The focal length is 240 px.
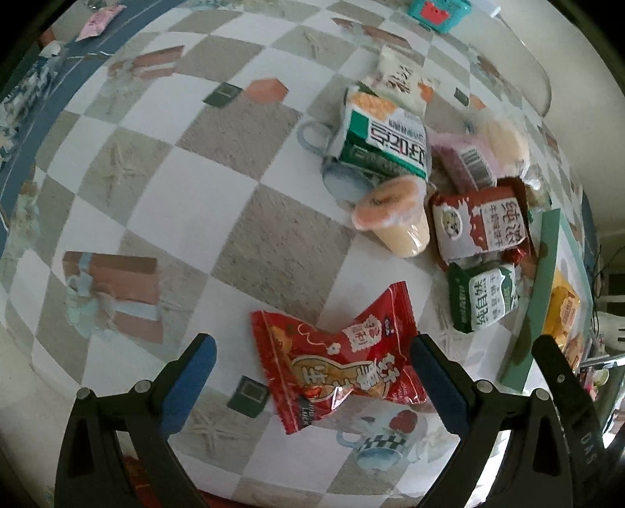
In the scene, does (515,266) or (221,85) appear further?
(515,266)

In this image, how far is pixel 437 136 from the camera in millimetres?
145

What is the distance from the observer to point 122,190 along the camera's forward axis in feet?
0.376

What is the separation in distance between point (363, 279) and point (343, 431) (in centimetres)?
10.5

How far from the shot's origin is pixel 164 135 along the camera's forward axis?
121 millimetres

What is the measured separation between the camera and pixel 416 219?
0.348 ft

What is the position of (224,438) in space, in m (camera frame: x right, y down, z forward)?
(-0.056, 0.109, 0.119)

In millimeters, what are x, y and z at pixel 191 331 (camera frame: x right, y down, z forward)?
(-68, 36, 121)

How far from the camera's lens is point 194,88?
125 millimetres

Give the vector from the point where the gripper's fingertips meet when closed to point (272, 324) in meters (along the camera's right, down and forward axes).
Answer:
(-0.020, -0.006, -0.010)

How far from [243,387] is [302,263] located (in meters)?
0.082

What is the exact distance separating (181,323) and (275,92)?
166 mm

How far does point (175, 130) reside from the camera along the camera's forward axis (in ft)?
0.402

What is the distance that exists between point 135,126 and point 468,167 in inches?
9.52

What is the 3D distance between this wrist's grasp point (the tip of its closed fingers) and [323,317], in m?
0.012

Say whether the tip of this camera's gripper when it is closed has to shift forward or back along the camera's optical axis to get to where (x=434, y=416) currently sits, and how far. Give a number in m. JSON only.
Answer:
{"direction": "forward", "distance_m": 0.020}

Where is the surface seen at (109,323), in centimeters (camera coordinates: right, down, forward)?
(-12.9, 3.5, 11.0)

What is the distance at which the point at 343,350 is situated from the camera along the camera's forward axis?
104 mm

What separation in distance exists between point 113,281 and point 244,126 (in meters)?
0.130

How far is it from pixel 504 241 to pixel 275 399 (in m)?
0.170

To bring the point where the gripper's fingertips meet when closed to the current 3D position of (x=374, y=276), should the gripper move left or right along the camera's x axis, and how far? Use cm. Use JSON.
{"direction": "right", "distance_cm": 3.9}

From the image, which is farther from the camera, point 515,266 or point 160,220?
point 515,266

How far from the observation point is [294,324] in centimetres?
12.0

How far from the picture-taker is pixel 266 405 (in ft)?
0.414

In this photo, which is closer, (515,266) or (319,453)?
(319,453)
